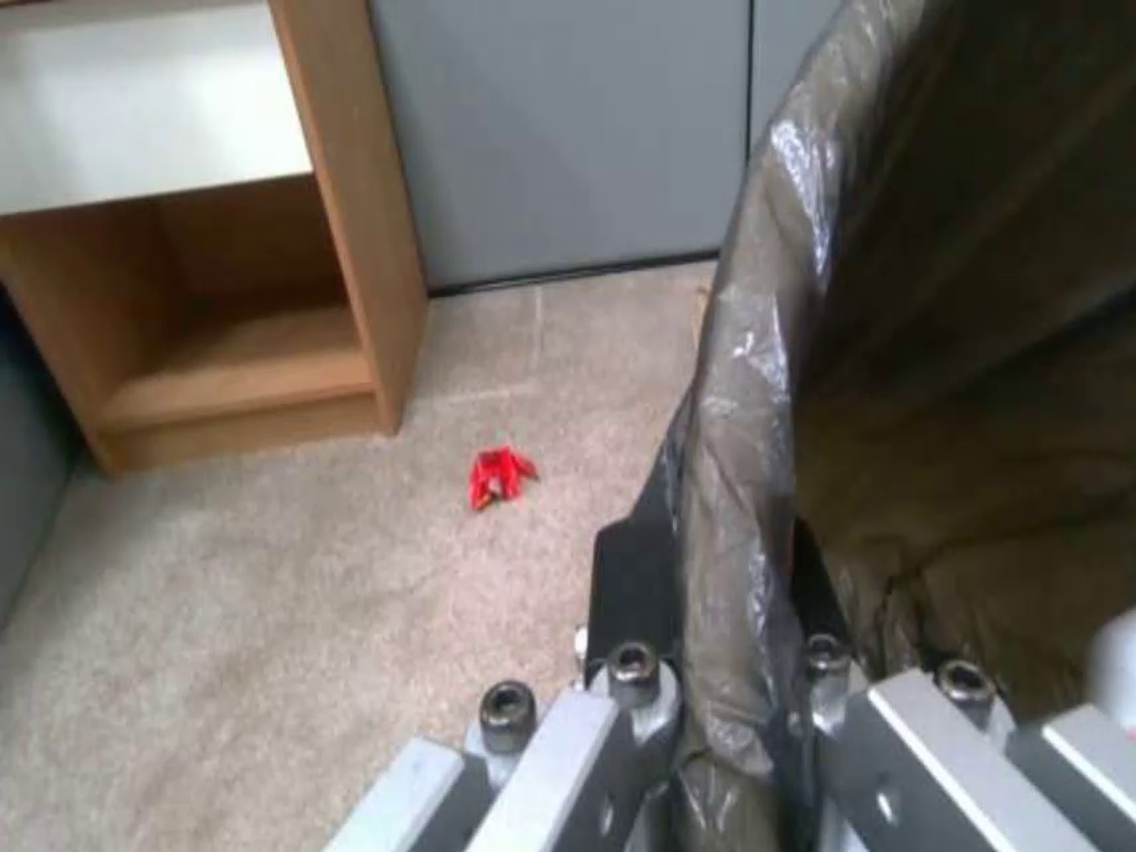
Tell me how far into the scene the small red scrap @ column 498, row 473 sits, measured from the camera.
Maybe 82.9 cm.
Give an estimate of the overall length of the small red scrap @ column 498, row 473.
Approximately 8.0 cm.
